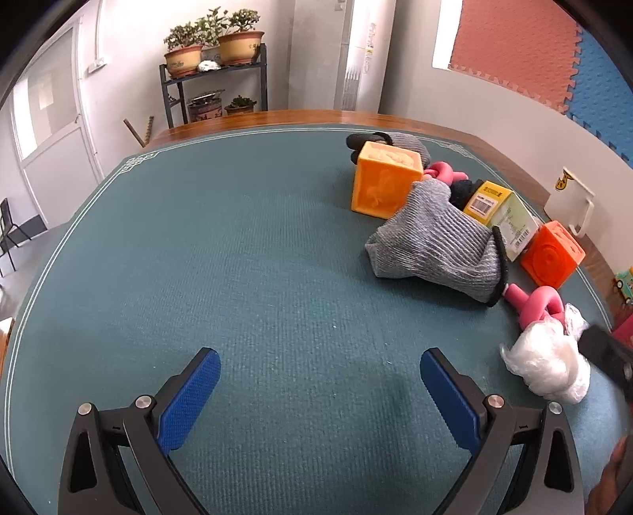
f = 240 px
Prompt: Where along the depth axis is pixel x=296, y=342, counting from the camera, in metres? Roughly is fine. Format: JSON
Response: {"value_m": 0.15}

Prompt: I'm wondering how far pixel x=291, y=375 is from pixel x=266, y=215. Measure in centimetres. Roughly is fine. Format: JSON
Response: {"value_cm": 16}

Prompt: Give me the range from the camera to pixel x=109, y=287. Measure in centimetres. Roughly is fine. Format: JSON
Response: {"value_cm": 17}

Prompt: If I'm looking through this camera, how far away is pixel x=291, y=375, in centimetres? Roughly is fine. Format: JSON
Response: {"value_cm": 14}

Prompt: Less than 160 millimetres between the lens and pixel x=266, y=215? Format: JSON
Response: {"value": false}

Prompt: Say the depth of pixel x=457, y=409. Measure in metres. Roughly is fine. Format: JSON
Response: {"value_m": 0.07}

